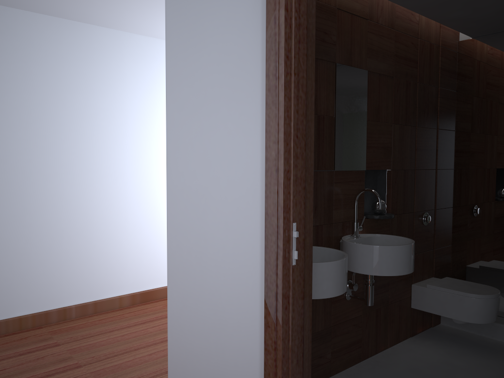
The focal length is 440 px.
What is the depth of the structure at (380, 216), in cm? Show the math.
Endpoints: (364, 216), (393, 216)
True size ~ 19.6 cm
Size in pixels = 393 - 364 = 29 px
Distance from the camera = focal length * true size / size in pixels = 440 * 19.6 / 29 = 297.4 cm
